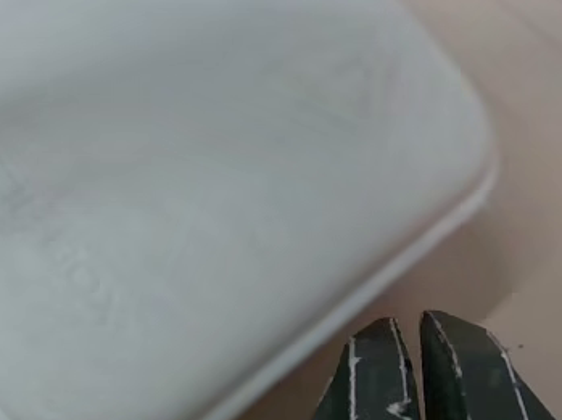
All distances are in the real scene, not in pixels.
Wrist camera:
**How far apart, point to point, are the spot at pixel column 210, row 55 and the spot at pixel column 234, row 172? Reply in plain English.**
The estimated distance from the spot at pixel column 234, row 172 to the spot at pixel column 210, row 55 is 23 millimeters.

**Roughly how far is the spot at pixel column 438, row 232 from the box @ column 131, row 155 in the actual scene? Reply in plain English.**
The segment joining the spot at pixel column 438, row 232 and the box @ column 131, row 155 has a length of 50 millimeters.

**What distance separates the box @ column 131, row 155 from the camera? Reply in plain English.**
The distance from the camera to the box @ column 131, row 155 is 93 millimeters.

